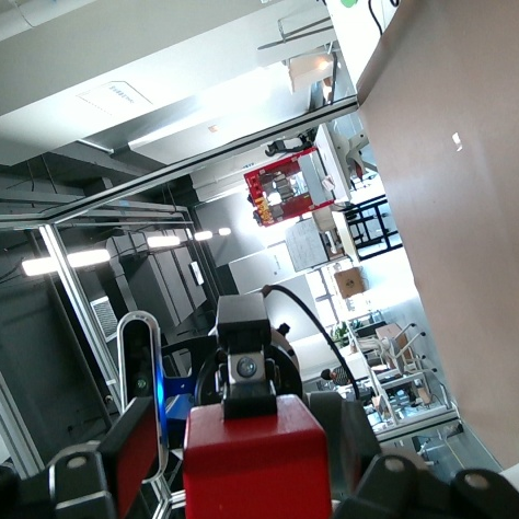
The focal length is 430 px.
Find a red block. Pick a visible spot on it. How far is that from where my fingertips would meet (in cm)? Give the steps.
Where the fingertips would meet: at (250, 418), depth ~ 16.4 cm
Red block: at (252, 470), depth ~ 13.4 cm
Ahead = object depth - fingertip depth = 13.4 - 16.4 = -3.0 cm
Right of the fingertips ~ 0.2 cm
Down from the fingertips ~ 0.6 cm
Distance = sqrt(ahead**2 + right**2 + down**2) = sqrt((-3.0)**2 + 0.2**2 + 0.6**2) = 3.1 cm
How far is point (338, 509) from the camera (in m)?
0.088
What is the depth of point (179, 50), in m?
2.697
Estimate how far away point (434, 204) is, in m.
1.044
